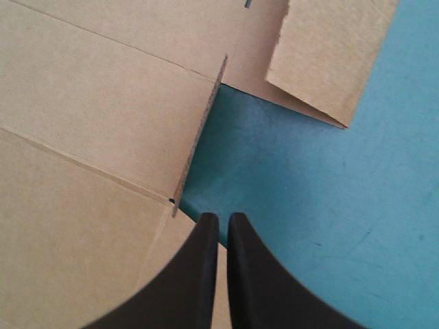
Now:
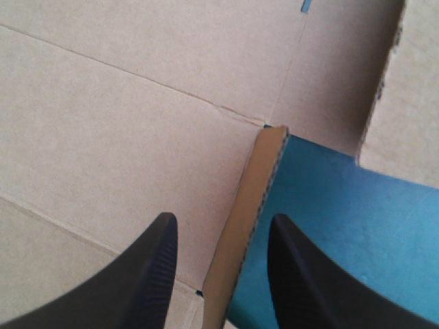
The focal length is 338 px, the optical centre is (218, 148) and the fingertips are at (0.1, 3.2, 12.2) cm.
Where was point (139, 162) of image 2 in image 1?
[128, 108]
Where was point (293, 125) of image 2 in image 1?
[239, 83]
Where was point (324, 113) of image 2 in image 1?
[259, 74]
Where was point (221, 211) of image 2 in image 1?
[188, 142]
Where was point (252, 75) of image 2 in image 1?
[212, 48]
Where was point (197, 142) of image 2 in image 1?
[172, 94]
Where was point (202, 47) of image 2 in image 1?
[177, 28]
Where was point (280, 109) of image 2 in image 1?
[230, 72]
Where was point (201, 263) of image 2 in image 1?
[173, 179]
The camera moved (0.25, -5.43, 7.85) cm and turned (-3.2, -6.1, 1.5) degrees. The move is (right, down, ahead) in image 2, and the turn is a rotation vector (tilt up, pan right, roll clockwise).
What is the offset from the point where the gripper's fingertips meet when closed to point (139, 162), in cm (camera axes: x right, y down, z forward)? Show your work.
Same point in image 1: (128, 108)
Lens distortion: small
Without the rotation = (128, 108) rotated by (3.2, 6.1, -1.5) degrees = (164, 92)
Disparity in y = 92 − 162 = -70 px
Pixels from centre = 92 − 148 = -56 px
Depth = (focal length × move down − pixels from centre × move ahead) ÷ disparity = (338 × (-5.43) − (-56) × 7.85) ÷ (-70) = (-1835.34 − (-439.6)) ÷ (-70) = -1395.74 ÷ (-70) = 19.9 cm
Right of the camera = (x − centre x) × depth ÷ focal length = (139 − 218) × 19.9 ÷ 338 = -4.7 cm
Down from the camera = (y − centre y) × depth ÷ focal length = (162 − 148) × 19.9 ÷ 338 = 0.8 cm
From the fingertips = (right, down, depth) − fingertips = (-4.7, 0.8, 19.9) − (0.1, 3.2, 12.2) = (-4.8, -2.4, 7.7) cm
If I closed now, would that point be between the fingertips? no
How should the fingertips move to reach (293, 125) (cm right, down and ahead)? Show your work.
Same point in image 1: (239, 83)
Lens distortion: small
Without the rotation = (239, 83) rotated by (3.2, 6.1, -1.5) degrees = (274, 61)
Disparity in y = 61 − 125 = -64 px
Pixels from centre = 61 − 148 = -87 px
Depth = (focal length × move down − pixels from centre × move ahead) ÷ disparity = (338 × (-5.43) − (-87) × 7.85) ÷ (-64) = (-1835.34 − (-682.95)) ÷ (-64) = -1152.39 ÷ (-64) = 18.0 cm
Right of the camera = (x − centre x) × depth ÷ focal length = (293 − 218) × 18.0 ÷ 338 = 4.0 cm
Down from the camera = (y − centre y) × depth ÷ focal length = (125 − 148) × 18.0 ÷ 338 = -1.2 cm
From the fingertips = (right, down, depth) − fingertips = (4.0, -1.2, 18.0) − (0.1, 3.2, 12.2) = (3.9, -4.4, 5.8) cm
If I closed now, would that point be between the fingertips? no
